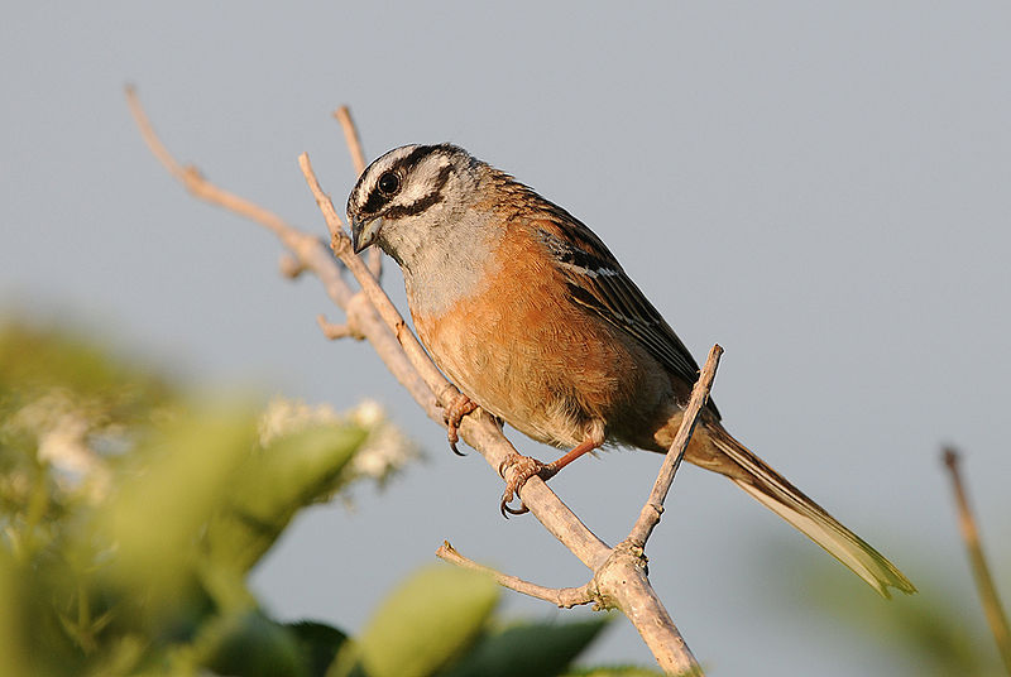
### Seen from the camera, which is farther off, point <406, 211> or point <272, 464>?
Point <406, 211>

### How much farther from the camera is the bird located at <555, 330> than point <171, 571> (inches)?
7.0 inches

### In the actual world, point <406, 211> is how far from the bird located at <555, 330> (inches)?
1.9 inches

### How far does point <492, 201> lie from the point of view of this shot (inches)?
15.7 inches

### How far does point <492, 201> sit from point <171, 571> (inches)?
8.5 inches

